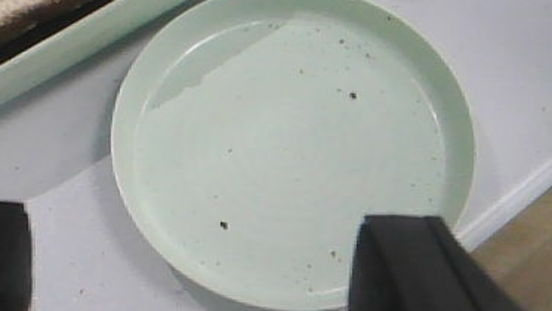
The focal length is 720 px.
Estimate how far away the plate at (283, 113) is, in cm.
38.9
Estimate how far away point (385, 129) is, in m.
0.39
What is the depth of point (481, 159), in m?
0.38
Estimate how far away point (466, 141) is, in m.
0.37
